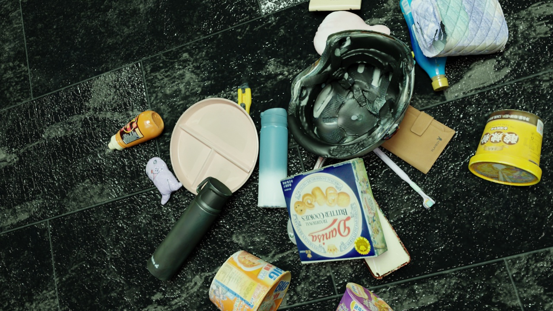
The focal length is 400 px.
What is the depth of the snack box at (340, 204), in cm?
77.7
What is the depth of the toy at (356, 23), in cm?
87.7
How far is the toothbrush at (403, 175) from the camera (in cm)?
83.1
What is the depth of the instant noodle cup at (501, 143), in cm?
75.0
